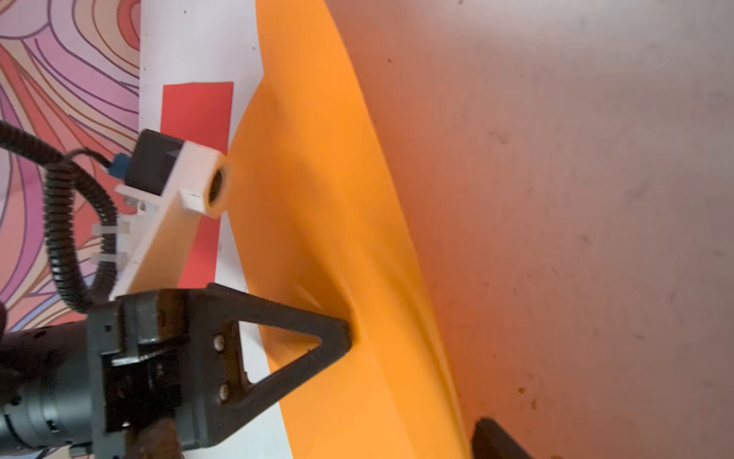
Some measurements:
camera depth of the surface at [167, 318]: 5.8 in
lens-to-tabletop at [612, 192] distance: 4.3 in
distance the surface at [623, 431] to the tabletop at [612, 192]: 2.5 in
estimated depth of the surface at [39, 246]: 19.6 in
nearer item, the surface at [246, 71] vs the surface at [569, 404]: The surface at [569, 404]
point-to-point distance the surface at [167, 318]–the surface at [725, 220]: 7.2 in
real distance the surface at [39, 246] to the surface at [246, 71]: 19.1 in
